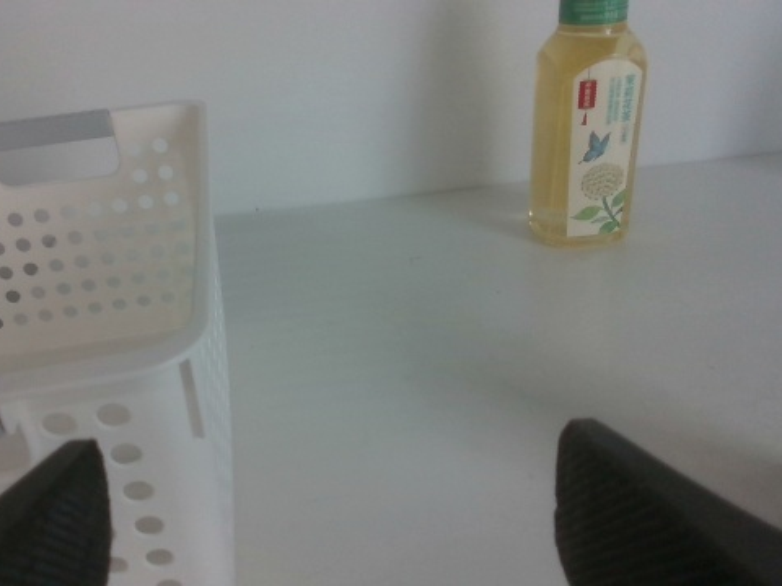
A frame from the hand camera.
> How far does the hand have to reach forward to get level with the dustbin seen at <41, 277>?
Still 330 millimetres.
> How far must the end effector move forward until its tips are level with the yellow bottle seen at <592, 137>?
Around 362 millimetres to go.
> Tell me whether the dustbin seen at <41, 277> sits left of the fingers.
yes
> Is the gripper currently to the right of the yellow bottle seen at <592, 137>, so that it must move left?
no
